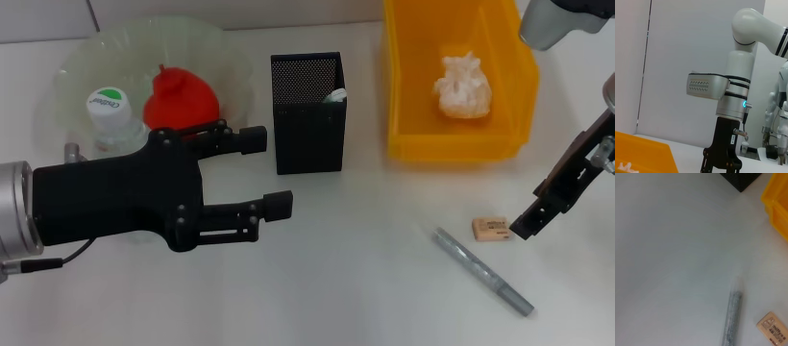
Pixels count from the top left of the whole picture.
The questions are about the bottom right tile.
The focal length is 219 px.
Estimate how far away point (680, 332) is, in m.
0.247
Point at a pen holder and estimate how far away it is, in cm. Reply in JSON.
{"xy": [742, 180], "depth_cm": 24.9}
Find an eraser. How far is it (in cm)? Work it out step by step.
Location: (774, 329)
Endpoints: (766, 337), (783, 323)
Span in the image = sqrt((783 - 766)^2 + (337 - 323)^2) = 22 px
Actual span ≈ 2.2 cm
Depth = focal length * actual span / span in the image = 219 * 2.2 / 22 = 21.9 cm
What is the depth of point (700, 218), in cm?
27.2
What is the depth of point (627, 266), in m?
0.271
